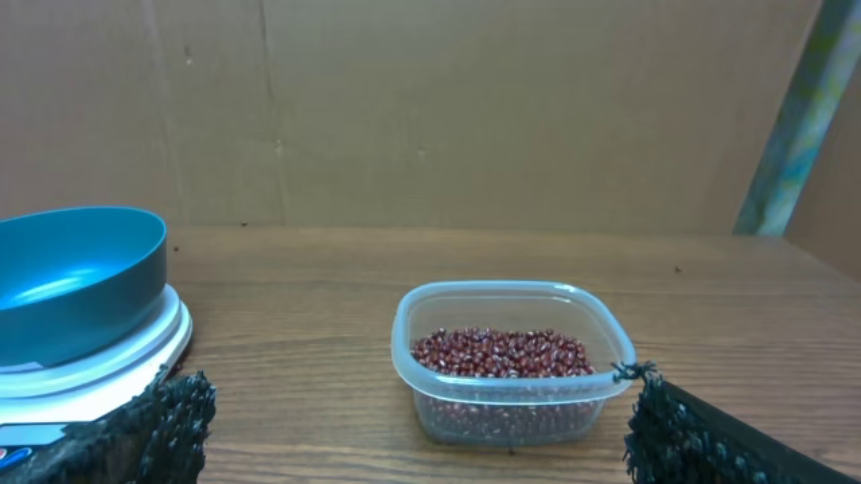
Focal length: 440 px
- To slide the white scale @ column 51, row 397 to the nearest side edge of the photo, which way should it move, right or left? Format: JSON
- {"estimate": "left"}
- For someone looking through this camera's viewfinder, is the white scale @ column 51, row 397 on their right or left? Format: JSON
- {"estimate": "left"}
